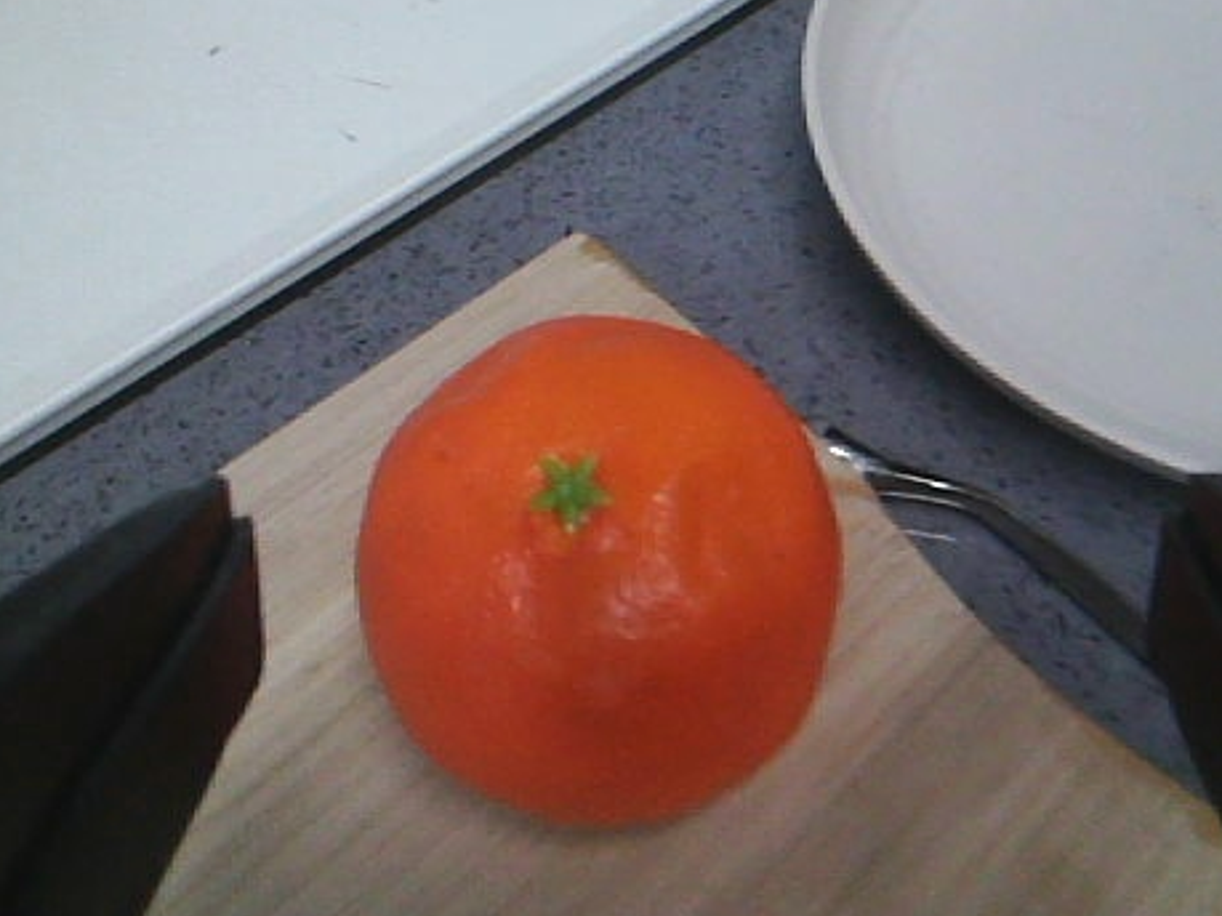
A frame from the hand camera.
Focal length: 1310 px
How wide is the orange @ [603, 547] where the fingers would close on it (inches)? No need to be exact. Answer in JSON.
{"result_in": 3}
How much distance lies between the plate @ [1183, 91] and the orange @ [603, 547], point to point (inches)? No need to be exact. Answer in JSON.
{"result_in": 8}
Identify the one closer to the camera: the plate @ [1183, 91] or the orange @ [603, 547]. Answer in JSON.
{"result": "orange"}
